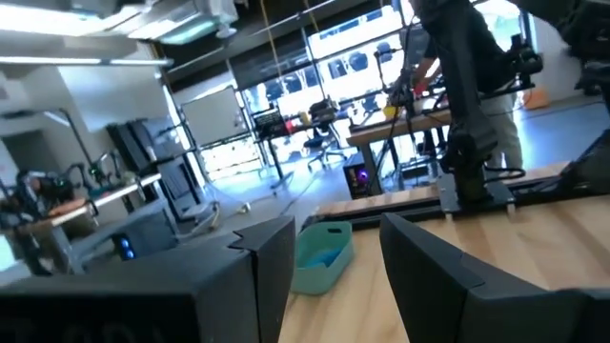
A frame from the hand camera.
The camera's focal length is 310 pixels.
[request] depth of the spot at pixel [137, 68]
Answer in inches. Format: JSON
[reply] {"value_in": 181.5}
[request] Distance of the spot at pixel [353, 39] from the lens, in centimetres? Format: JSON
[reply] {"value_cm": 421.8}
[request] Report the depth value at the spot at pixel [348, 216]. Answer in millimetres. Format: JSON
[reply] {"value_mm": 740}
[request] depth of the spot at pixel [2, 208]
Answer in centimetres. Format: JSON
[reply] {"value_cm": 282.1}
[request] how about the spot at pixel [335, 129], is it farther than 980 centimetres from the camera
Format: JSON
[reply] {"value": false}
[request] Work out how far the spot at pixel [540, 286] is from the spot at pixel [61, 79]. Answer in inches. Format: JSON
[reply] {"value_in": 194.9}
